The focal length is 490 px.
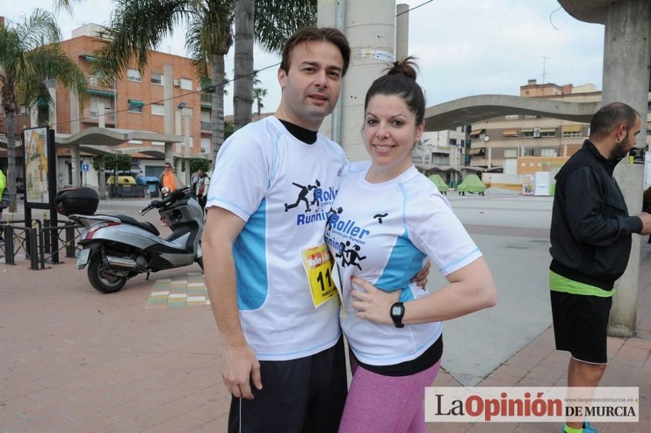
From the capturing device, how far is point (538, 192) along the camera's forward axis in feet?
125

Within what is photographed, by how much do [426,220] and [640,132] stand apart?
3670 mm

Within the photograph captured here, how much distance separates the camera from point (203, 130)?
171 ft

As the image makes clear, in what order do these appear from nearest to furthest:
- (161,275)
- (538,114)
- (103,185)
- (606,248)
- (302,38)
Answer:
(302,38) → (606,248) → (161,275) → (538,114) → (103,185)

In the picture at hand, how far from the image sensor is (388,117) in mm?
1660

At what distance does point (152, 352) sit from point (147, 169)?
45.4 m

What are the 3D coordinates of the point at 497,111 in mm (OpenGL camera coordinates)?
(4626, 2835, -13289)

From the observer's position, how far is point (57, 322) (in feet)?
16.5

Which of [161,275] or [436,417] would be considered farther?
[161,275]

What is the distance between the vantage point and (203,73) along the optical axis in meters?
14.4

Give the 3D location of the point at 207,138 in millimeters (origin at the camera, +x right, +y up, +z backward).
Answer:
(-12693, 8357, -52938)

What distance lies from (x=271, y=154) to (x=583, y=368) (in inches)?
83.8

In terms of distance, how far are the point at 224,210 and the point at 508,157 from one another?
3189 inches

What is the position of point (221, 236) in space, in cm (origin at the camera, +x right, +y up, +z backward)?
(-33, -6, -154)

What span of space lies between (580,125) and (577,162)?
74320mm

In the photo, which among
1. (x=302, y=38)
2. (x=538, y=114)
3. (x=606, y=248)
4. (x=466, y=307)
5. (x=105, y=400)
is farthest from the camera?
(x=538, y=114)

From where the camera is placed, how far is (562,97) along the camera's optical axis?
67188mm

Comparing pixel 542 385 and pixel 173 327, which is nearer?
pixel 542 385

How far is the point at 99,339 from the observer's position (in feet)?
14.8

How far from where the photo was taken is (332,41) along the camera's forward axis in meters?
1.76

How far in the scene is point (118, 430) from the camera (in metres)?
2.89

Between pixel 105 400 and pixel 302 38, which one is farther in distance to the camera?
pixel 105 400

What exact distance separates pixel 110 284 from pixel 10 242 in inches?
130
